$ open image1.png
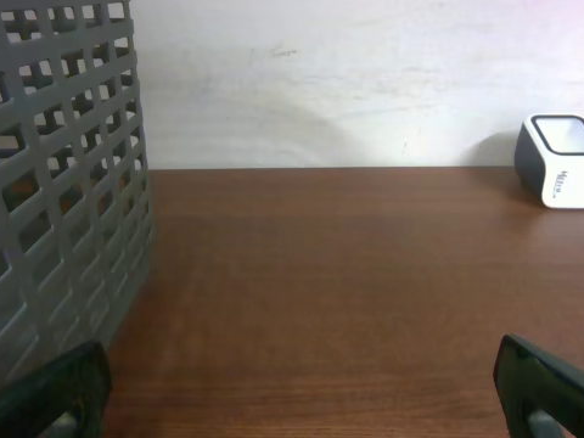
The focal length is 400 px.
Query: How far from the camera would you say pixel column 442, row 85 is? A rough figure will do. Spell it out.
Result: fifty-six centimetres
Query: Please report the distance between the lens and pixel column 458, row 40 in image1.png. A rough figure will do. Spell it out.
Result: fifty-three centimetres
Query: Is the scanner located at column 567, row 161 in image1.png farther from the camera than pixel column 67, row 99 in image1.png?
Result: yep
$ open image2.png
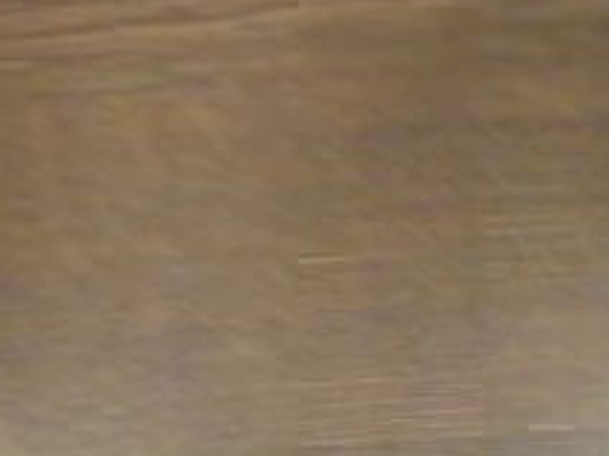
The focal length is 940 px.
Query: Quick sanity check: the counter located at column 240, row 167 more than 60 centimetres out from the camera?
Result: nope
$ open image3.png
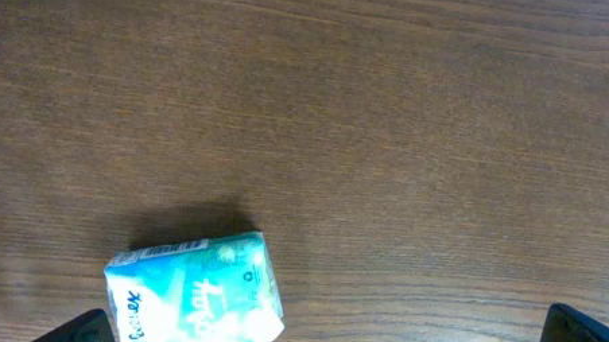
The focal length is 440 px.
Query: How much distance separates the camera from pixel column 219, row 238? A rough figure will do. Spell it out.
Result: twenty-three centimetres
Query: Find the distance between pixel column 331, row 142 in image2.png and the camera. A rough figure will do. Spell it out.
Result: twenty-five centimetres
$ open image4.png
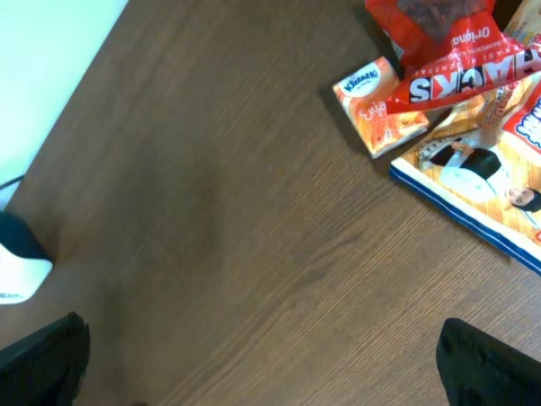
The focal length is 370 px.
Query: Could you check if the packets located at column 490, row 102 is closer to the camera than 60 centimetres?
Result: yep
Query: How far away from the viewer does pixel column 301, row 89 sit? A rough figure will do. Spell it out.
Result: thirty-eight centimetres
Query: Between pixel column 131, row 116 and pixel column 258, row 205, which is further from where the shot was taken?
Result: pixel column 131, row 116
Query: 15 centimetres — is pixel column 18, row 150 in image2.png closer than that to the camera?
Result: nope
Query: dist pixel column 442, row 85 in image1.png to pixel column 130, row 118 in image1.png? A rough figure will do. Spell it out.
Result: forty-three centimetres
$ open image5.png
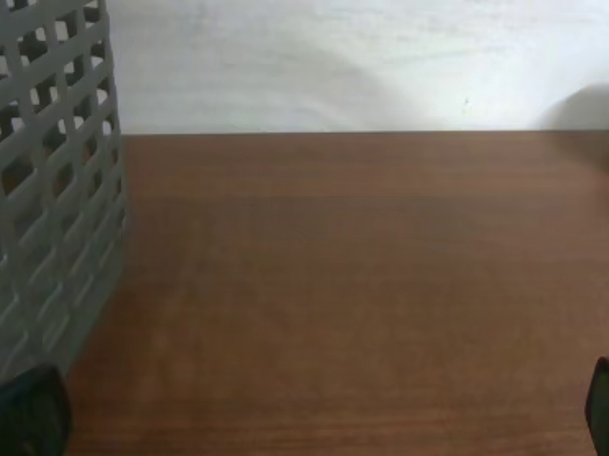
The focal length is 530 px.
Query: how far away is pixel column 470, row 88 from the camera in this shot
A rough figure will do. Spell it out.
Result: fifty-nine centimetres
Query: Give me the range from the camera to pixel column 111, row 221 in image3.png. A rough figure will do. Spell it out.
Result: twenty-three centimetres
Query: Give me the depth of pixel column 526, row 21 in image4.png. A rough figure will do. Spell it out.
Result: twenty-eight centimetres
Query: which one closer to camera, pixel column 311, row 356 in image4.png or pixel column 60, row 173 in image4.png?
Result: pixel column 311, row 356 in image4.png
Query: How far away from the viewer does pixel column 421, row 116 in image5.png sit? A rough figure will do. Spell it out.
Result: sixty-one centimetres
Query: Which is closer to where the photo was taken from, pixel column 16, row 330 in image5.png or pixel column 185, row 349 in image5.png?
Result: pixel column 16, row 330 in image5.png
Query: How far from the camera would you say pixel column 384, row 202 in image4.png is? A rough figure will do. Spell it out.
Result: thirty-four centimetres
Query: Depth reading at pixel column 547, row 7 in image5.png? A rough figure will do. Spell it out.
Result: fifty-three centimetres
